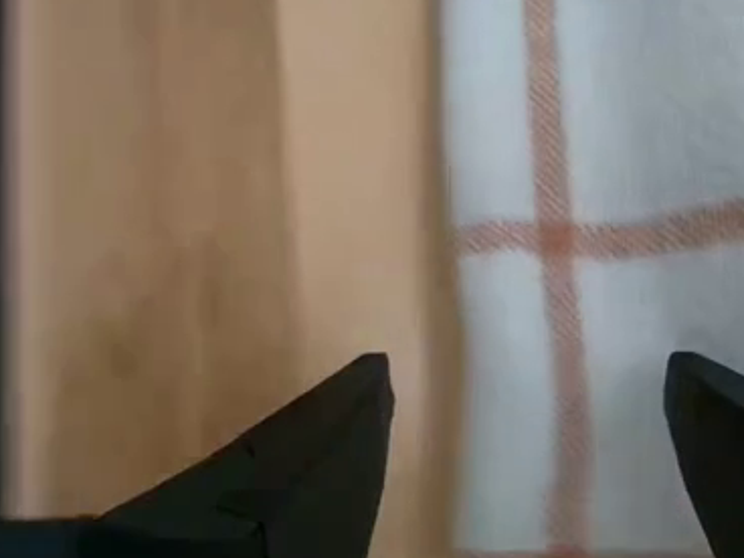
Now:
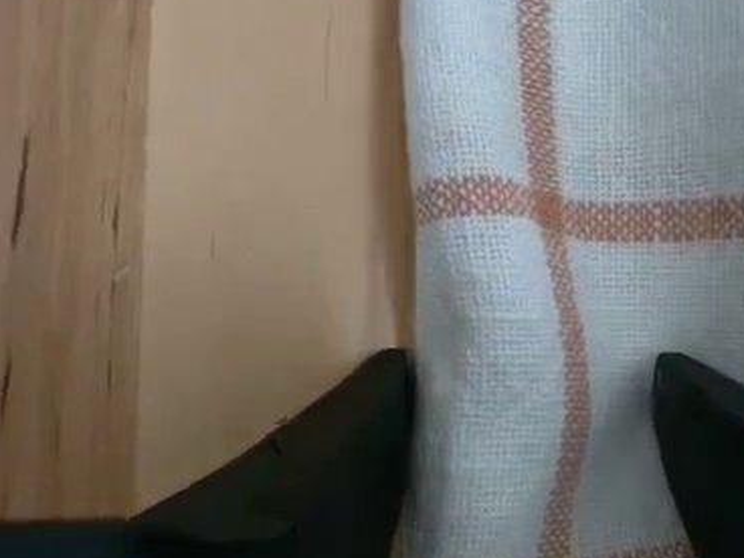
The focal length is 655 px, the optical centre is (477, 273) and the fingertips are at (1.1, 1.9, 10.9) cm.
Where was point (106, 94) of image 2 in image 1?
[263, 205]
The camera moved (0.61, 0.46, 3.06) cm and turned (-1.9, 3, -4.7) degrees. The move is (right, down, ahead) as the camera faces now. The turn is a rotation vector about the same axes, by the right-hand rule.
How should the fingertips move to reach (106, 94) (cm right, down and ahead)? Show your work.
Same point in image 1: (263, 205)
Lens distortion: small
Corrected for the turn = (263, 205) rotated by (1.9, -3, 4.7) degrees = (231, 162)
Parallax in x = 231 − 106 = 125 px
Pixels from centre = 231 − 477 = -246 px
Depth = (focal length × move right − pixels from centre × move ahead) ÷ parallax = (655 × 0.61 − (-246) × 3.06) ÷ 125 = (399.55 − (-752.76)) ÷ 125 = 1152.31 ÷ 125 = 9.2 cm
Right of the camera = (x − centre x) × depth ÷ focal length = (106 − 477) × 9.2 ÷ 655 = -5.2 cm
Down from the camera = (y − centre y) × depth ÷ focal length = (94 − 273) × 9.2 ÷ 655 = -2.5 cm
Offset = (right, down, depth) − fingertips = (-5.2, -2.5, 9.2) − (1.1, 1.9, 10.9) = (-6.3, -4.4, -1.7) cm
If I closed now, would that point be between the fingertips? no
